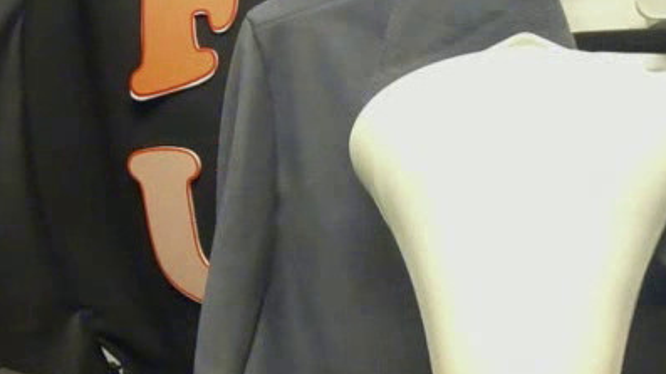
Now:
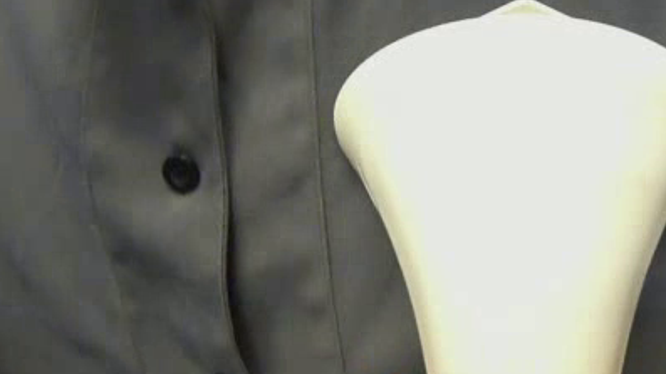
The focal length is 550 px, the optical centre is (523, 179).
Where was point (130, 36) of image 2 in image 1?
out of view
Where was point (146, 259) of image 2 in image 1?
out of view
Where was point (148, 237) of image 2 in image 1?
out of view
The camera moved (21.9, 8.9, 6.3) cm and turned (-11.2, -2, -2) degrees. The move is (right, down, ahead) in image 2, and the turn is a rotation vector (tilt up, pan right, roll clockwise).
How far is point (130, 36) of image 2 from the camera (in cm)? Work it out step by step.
In image 1: out of view, so can't triangulate
Estimated depth: about 15.1 cm
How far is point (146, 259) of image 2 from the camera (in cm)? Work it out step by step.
In image 1: out of view, so can't triangulate
Estimated depth: about 16.9 cm
